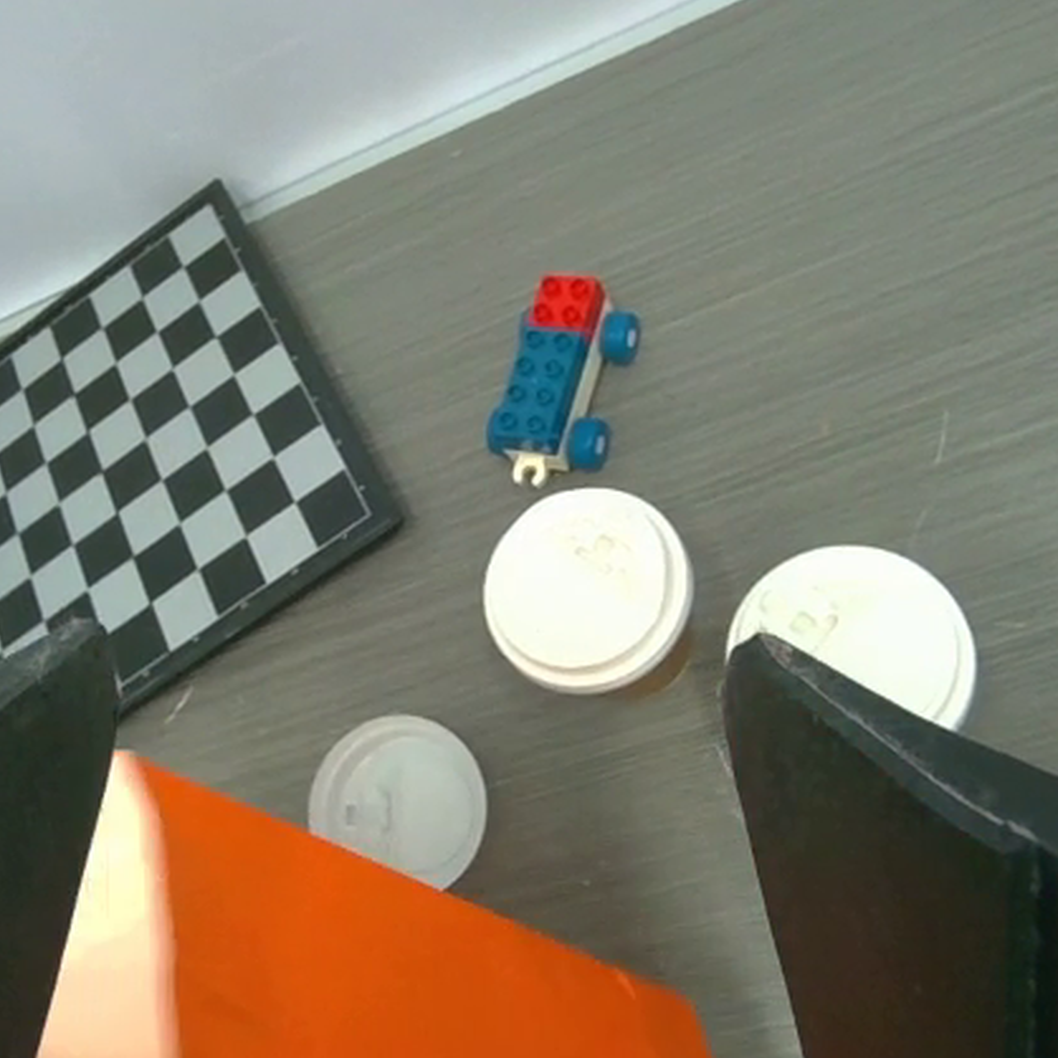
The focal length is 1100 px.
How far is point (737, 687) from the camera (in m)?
0.145
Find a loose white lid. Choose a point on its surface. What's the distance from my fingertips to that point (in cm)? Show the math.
Where the fingertips would meet: pixel (417, 660), depth ≈ 14.9 cm
Loose white lid: pixel (396, 798), depth ≈ 55.8 cm
Ahead = object depth − fingertip depth = 55.8 − 14.9 = 40.9 cm
Right of the fingertips ≈ -1.9 cm
Down from the fingertips ≈ 12.0 cm
Straight-line distance = √(ahead² + right² + down²) = √(40.9² + (-1.9)² + 12.0²) = 42.7 cm
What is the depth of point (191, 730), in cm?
63.1
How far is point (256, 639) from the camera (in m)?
0.635
